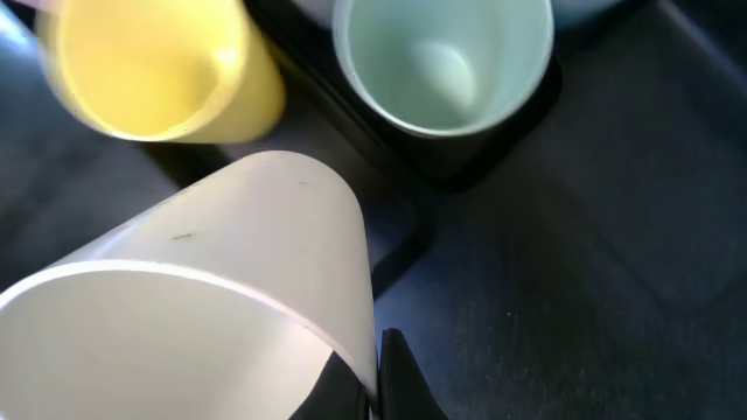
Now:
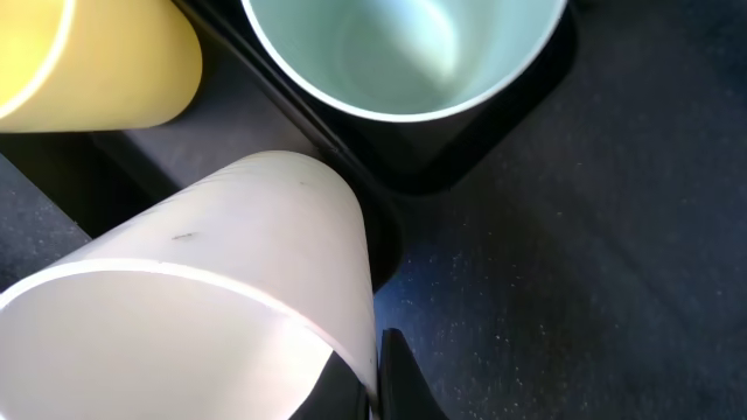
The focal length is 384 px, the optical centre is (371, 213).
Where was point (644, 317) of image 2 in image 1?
[629, 299]
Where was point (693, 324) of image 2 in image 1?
[670, 306]
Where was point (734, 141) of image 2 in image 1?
[696, 157]
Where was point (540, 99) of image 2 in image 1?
[541, 124]
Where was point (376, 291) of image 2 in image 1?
[410, 274]
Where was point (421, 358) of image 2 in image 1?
[446, 331]
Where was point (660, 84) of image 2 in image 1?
[635, 112]
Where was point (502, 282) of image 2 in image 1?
[512, 269]
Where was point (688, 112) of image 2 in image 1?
[658, 134]
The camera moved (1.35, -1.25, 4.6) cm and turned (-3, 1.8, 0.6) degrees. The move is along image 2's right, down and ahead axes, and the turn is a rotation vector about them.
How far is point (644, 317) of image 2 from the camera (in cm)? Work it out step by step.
In image 1: (629, 299)
Lens distortion: small
With the camera's turn undone = (629, 299) rotated by (3, -1.8, -0.6) degrees = (610, 274)
Disparity in y = 274 − 317 = -43 px
Pixels from centre = 274 − 213 = 61 px
Depth = (focal length × move down − pixels from centre × move ahead) ÷ disparity = (384 × (-1.25) − 61 × 4.6) ÷ (-43) = (-480 − 280.6) ÷ (-43) = -760.6 ÷ (-43) = 17.7 cm
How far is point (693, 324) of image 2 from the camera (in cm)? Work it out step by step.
In image 1: (670, 306)
Lens distortion: small
With the camera's turn undone = (670, 306) rotated by (3, -1.8, -0.6) degrees = (649, 280)
Disparity in x = 649 − 693 = -44 px
Pixels from centre = 649 − 371 = 278 px
Depth = (focal length × move right − pixels from centre × move ahead) ÷ disparity = (384 × 1.35 − 278 × 4.6) ÷ (-44) = (518.4 − 1278.8) ÷ (-44) = -760.4 ÷ (-44) = 17.3 cm
